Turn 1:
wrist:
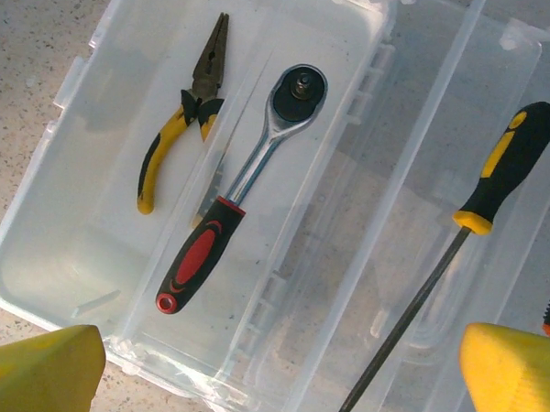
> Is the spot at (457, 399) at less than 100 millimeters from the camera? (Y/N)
N
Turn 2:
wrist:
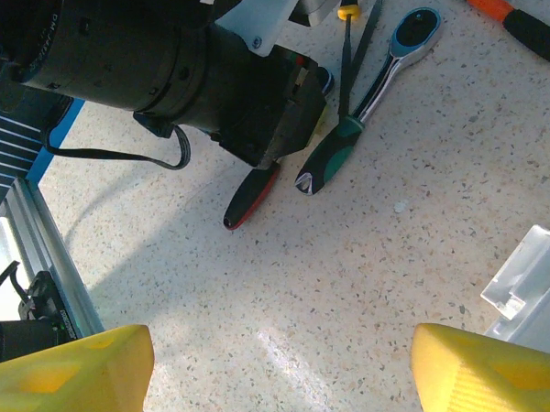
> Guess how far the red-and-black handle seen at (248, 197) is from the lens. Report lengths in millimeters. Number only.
291
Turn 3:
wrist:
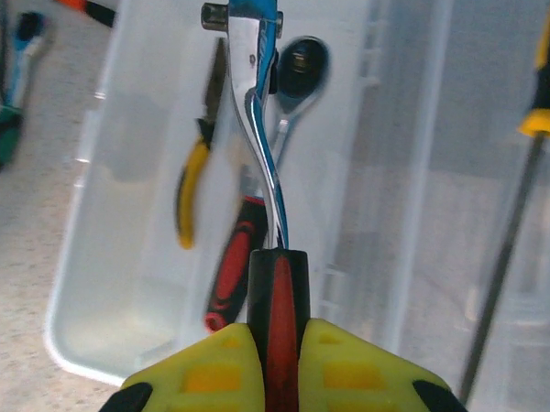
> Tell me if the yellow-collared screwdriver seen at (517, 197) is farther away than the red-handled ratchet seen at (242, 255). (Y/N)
Y
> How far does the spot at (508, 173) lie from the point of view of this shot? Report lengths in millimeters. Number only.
227
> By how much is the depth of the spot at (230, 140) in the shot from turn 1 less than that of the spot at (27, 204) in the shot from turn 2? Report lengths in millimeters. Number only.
269
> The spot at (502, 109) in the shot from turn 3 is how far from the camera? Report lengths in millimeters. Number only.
232
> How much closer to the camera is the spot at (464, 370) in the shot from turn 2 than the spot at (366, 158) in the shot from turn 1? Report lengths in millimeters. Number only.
205
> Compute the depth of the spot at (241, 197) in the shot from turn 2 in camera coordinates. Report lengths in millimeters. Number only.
294
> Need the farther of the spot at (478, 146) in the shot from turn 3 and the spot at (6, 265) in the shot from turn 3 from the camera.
spot at (6, 265) in the shot from turn 3
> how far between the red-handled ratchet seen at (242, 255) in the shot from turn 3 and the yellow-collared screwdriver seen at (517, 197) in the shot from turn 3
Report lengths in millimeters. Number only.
180
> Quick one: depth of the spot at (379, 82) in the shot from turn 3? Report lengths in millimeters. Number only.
252
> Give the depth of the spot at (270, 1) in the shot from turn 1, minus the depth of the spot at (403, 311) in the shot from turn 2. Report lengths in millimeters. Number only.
53
